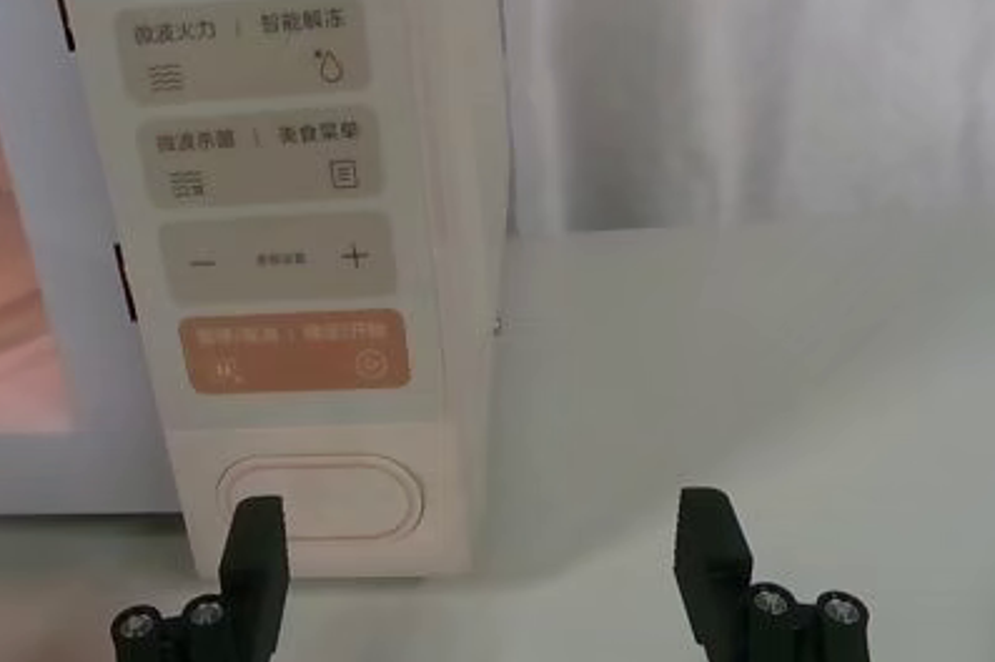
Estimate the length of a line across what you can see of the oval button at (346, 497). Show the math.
True span ≈ 5.6 cm
Endpoints: (221, 497), (422, 497)
Apparent span = 422 − 221 = 201 px
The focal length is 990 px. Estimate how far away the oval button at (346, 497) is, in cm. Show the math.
Distance from the camera = focal length × true span / apparent span = 990 × 5.6 / 201 = 27.6 cm
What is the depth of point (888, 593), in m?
0.275
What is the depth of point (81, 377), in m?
0.262
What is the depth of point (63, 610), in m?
0.296
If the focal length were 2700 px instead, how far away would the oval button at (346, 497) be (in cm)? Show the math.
Distance from the camera = focal length × true span / apparent span = 2700 × 5.6 / 201 = 75.2 cm
